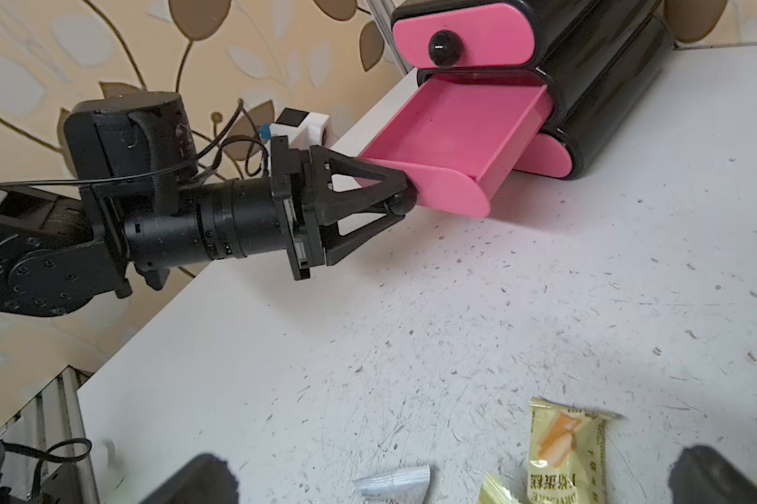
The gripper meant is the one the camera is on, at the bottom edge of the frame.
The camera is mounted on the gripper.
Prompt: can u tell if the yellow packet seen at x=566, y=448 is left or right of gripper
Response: Right

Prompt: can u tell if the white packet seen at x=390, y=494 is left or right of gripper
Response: Left

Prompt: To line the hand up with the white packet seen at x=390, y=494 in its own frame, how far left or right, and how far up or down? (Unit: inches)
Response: Left 1.5 in / down 8.2 in

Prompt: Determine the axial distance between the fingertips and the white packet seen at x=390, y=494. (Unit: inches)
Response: 5.5 in

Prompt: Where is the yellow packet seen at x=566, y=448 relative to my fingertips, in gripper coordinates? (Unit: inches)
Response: Right 2.8 in / down 5.5 in / forward 4.8 in

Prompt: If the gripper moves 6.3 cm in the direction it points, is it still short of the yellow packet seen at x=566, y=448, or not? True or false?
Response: True

